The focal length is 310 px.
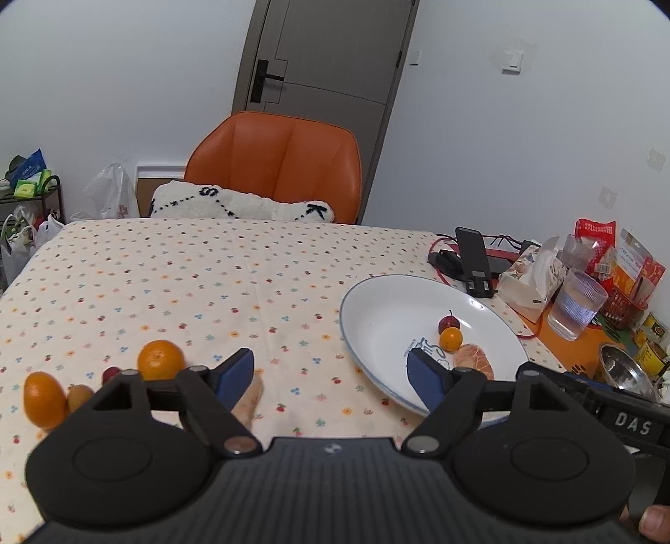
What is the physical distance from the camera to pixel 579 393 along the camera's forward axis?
0.400ft

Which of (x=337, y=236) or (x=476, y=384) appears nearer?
(x=476, y=384)

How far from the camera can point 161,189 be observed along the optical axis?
69.8 centimetres

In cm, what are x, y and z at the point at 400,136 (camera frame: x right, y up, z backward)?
(37.1, 78.8, -156.1)

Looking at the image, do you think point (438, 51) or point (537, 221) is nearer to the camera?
point (537, 221)

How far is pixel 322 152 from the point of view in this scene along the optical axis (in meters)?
0.754

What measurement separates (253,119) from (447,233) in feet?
2.968

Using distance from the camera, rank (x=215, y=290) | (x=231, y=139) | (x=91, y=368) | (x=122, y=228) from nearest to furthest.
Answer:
(x=91, y=368) < (x=215, y=290) < (x=122, y=228) < (x=231, y=139)

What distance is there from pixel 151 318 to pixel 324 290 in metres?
0.199

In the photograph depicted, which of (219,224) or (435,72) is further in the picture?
(435,72)

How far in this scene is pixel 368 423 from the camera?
0.744 feet

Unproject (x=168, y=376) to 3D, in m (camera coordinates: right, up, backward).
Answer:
(-0.118, -0.070, -0.194)

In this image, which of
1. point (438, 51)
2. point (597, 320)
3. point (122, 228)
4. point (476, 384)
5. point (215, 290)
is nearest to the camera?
point (476, 384)

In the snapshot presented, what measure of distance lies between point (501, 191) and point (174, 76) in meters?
1.581

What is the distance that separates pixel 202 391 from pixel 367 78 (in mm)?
1827

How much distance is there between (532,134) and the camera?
81.5 cm

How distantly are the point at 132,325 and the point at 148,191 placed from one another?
1.452 metres

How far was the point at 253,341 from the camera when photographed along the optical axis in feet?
0.904

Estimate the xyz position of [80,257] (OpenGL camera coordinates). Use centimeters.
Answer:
(-32.9, 2.8, -30.7)

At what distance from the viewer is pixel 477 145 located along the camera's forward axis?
1066 millimetres

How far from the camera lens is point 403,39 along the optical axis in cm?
137.1

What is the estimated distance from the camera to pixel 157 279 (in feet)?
1.033

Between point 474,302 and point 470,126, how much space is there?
1068mm
